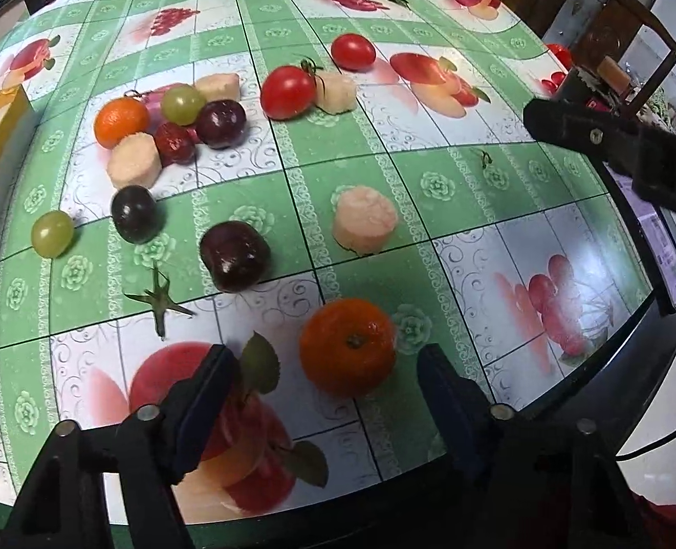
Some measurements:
<question>Determine whether the dark plum seen at 235,263 or the pale cut chunk seen at 365,219 is closer to the camera. Tell me briefly.</question>
<answer>The dark plum is closer.</answer>
<question>depth from camera for the surface at 336,388
Tell me briefly.</question>
<answer>Roughly 10.9 centimetres.</answer>
<question>What's the distance from my viewpoint to the orange mandarin seen at 348,345? Tell me briefly.</question>
<answer>About 10.8 centimetres from the camera.</answer>
<question>What is the distance between the camera and the loose tomato stem seen at 158,299? Tell me briefly.</question>
<answer>Estimated at 12.4 centimetres.</answer>
<question>Which one's further back, the surface at 118,325 or the surface at 295,145? Tell me briefly.</question>
<answer>That's the surface at 295,145.</answer>
<question>Compared with the surface at 384,189, is the surface at 330,412 farther from the camera? Yes or no?</question>
<answer>No.</answer>
